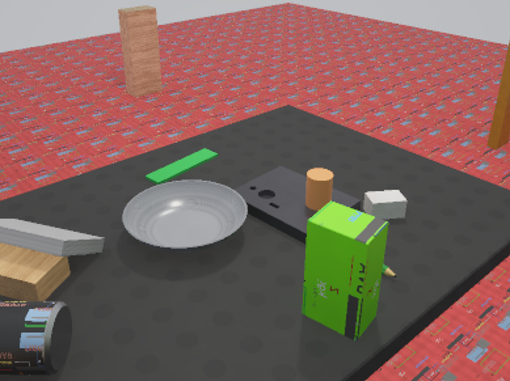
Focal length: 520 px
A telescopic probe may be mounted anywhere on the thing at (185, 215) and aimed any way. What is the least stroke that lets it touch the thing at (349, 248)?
about 12.5 centimeters
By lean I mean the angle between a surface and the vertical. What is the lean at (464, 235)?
about 90°
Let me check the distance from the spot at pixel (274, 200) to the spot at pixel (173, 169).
about 20.0 centimeters
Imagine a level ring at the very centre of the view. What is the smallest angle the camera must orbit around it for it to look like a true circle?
about 59°
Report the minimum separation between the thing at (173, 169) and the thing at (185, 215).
about 6.1 centimeters
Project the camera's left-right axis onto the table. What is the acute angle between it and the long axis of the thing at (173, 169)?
about 50°
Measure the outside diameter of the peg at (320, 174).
about 3.6 centimeters
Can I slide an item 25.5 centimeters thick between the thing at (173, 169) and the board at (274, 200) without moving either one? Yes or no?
no
